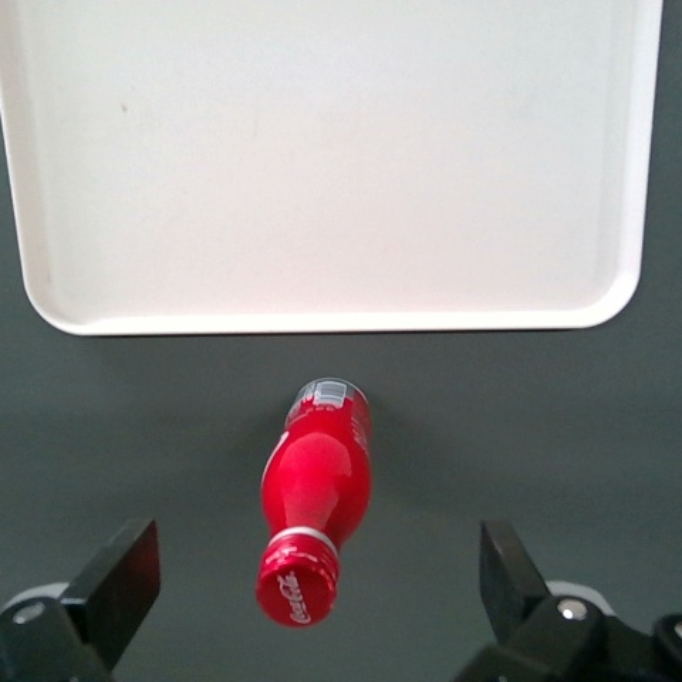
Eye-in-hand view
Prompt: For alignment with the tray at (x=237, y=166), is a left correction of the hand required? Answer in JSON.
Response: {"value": true}

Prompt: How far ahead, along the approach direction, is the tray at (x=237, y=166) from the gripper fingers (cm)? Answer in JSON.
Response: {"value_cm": 19.5}

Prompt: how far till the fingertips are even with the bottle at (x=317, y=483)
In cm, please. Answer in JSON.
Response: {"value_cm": 8.1}

